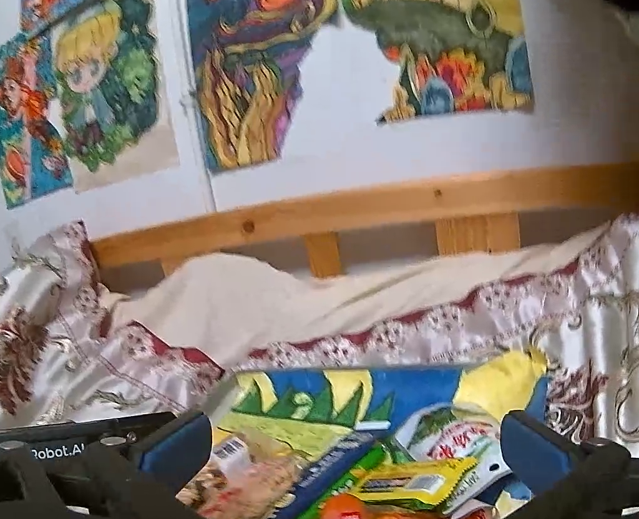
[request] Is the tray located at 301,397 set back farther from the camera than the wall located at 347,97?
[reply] no
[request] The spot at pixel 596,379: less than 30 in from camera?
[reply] yes
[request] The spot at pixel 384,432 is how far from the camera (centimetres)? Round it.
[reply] 38 cm
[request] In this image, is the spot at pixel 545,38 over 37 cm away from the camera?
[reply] yes
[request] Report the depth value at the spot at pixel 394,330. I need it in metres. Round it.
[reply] 0.54 m
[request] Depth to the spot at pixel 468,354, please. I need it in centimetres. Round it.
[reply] 48 cm
